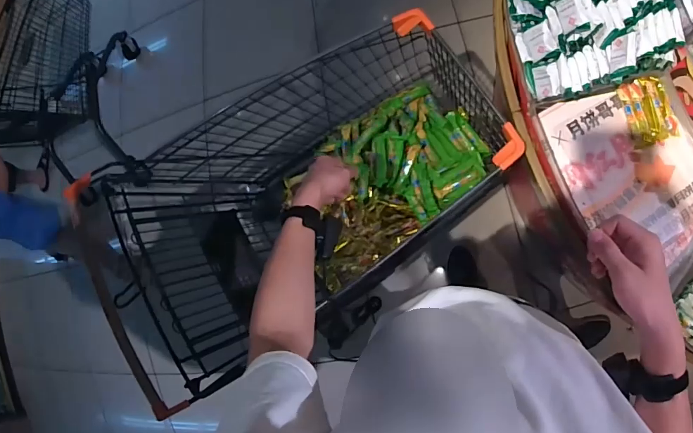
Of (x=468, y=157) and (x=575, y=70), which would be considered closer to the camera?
(x=575, y=70)

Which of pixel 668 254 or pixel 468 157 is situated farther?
pixel 468 157

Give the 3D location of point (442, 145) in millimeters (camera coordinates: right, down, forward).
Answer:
(232, -172, 1021)

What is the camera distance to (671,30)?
19.62 inches

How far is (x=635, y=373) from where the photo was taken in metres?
0.38

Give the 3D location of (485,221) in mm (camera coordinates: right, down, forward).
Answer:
(489, 21, 1474)

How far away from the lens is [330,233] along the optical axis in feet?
2.19

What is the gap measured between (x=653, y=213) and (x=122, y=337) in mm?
993

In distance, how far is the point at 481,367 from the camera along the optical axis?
0.38 meters

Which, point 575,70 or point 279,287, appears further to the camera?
point 575,70

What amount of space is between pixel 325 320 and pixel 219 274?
1.914 feet

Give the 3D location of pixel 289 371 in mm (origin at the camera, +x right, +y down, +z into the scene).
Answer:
(-58, 143, 383)

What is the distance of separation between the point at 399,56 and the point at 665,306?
2.584ft

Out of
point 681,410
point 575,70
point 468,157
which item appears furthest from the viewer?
point 468,157

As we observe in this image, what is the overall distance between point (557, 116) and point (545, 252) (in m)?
0.80

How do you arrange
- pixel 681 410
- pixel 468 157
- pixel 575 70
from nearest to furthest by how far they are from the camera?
pixel 681 410 < pixel 575 70 < pixel 468 157

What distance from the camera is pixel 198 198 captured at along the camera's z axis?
1.70 metres

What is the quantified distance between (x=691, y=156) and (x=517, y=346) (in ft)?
1.82

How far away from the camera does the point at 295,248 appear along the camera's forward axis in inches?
22.53

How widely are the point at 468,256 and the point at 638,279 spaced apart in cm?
108.0

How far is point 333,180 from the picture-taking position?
0.69m

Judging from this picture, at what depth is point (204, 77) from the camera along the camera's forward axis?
1772 millimetres

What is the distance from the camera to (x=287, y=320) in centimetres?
48.4
